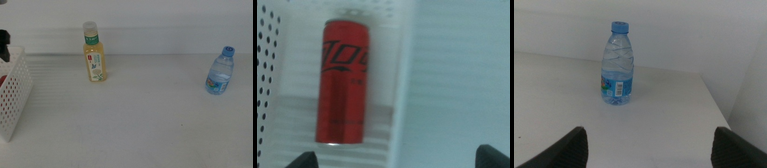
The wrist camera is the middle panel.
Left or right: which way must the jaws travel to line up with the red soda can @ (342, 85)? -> left
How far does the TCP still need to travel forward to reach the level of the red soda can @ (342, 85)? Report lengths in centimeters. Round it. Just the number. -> 17
